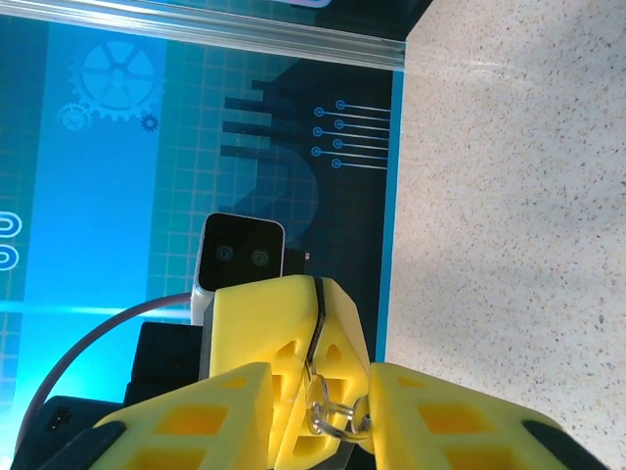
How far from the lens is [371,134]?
0.716 metres

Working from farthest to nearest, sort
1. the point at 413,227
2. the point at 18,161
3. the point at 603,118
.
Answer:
the point at 18,161, the point at 413,227, the point at 603,118

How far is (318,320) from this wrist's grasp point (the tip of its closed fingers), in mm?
16

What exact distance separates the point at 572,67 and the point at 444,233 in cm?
21.9

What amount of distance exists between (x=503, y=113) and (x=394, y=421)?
1.225ft

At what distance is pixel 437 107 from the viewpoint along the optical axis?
0.504 m

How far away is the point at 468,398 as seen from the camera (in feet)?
0.235

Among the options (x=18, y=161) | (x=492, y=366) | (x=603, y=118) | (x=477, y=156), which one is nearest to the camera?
(x=603, y=118)

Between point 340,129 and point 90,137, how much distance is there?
17.10 inches

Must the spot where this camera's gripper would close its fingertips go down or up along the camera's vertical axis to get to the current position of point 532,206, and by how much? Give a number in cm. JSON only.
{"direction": "up", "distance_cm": 6.2}

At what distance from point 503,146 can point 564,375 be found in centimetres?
20.5

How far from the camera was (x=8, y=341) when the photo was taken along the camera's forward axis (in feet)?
2.020

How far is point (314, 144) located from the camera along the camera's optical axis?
700 mm

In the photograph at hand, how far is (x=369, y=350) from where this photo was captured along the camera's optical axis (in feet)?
2.305

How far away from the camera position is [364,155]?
0.714 m

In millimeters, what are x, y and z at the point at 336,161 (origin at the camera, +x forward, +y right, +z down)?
(706, 41, -143)

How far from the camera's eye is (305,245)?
2.276 feet

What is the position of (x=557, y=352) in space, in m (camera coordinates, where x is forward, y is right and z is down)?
(0.276, 0.176, 0.082)

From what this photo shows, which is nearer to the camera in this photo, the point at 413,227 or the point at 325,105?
the point at 413,227

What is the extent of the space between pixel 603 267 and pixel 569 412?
0.103m

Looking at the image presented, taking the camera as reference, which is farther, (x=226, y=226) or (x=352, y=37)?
(x=352, y=37)

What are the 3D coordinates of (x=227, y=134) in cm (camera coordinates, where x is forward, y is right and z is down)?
(67.8, -15.4, -18.5)

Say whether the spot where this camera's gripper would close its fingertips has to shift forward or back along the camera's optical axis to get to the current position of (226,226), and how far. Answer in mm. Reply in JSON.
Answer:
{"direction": "forward", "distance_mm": 100}

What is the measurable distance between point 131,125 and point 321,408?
2.220 feet

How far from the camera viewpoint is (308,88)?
699 millimetres

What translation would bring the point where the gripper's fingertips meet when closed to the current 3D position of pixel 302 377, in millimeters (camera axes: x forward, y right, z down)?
(13, -5, 4)
